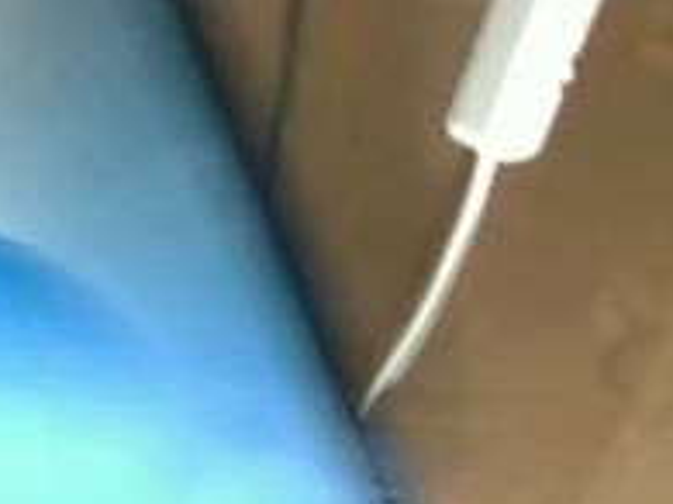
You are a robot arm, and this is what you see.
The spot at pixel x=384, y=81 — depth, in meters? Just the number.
0.494
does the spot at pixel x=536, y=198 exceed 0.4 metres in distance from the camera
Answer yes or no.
Yes
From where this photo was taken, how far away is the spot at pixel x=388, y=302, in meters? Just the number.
0.580
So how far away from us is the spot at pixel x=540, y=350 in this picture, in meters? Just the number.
0.758
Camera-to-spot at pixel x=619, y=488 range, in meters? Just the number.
0.952
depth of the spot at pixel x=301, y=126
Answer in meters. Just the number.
0.462
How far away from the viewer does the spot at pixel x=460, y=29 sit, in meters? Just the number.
0.523
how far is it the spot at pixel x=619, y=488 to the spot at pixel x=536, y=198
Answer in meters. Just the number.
0.383
